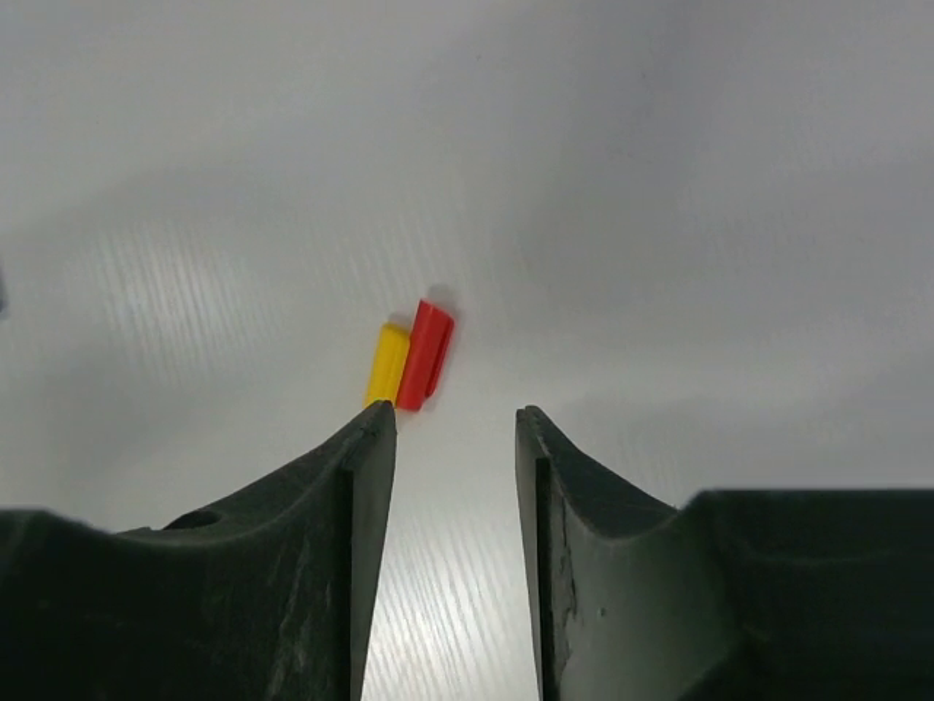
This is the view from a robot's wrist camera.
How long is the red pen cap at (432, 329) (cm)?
about 4.1 centimetres
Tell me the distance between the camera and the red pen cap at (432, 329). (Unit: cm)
about 21.4 centimetres
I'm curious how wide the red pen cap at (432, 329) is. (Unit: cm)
about 1.3 centimetres
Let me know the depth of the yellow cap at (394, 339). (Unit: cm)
about 21.4 centimetres
